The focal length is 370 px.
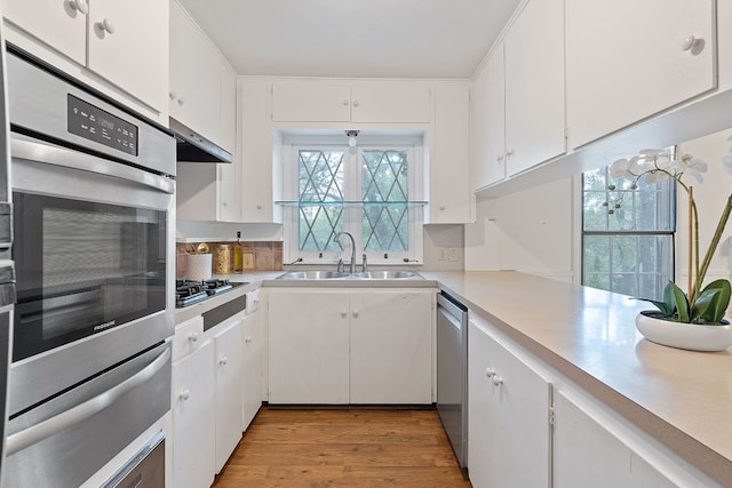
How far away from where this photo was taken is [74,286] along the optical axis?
74cm

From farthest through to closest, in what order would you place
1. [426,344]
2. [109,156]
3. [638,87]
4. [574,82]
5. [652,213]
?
[652,213]
[426,344]
[574,82]
[638,87]
[109,156]

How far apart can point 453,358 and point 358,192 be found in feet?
5.01

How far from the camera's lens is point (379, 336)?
2.32 m

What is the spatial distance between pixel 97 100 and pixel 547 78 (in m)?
1.60

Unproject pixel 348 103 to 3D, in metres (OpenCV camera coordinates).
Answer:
(-0.12, -0.97, 2.56)

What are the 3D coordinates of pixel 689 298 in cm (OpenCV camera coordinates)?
(77, 13, 88)

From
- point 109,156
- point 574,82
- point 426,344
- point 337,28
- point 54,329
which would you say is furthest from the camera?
point 426,344

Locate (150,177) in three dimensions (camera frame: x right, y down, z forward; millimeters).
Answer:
(-551, -169, 948)

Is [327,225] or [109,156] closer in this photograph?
[109,156]

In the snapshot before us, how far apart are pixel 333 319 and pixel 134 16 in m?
1.77

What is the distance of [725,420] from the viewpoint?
0.53 meters

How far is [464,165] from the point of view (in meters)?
2.62

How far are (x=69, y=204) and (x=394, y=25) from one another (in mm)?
1778

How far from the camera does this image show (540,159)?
1.66m

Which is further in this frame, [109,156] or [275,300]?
[275,300]

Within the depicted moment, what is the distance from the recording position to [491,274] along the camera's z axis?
2.56 m

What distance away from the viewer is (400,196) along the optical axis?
9.64 ft

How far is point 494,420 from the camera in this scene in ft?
4.16

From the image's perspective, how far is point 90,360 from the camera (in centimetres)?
76

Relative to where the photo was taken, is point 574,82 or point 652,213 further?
point 652,213

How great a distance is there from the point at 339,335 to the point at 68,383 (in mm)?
1688

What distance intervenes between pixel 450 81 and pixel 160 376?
2451 mm
